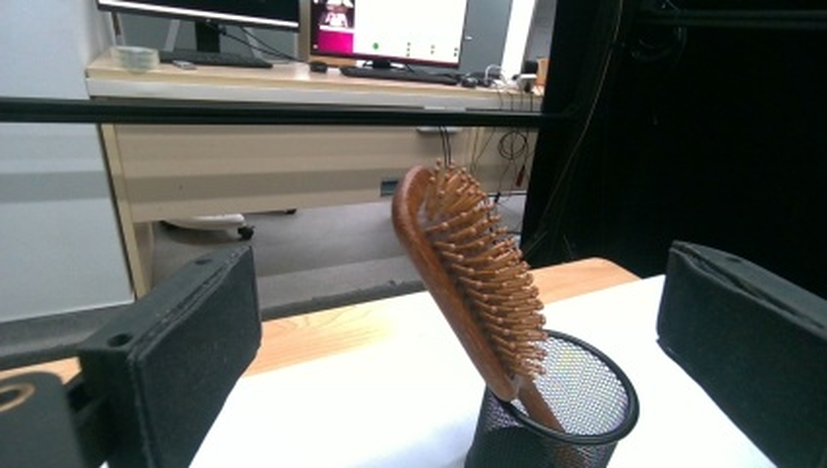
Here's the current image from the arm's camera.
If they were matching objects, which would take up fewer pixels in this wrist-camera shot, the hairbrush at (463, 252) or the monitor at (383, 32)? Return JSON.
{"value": "the monitor"}

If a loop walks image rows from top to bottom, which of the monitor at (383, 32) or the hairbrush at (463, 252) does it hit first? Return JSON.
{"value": "the monitor"}

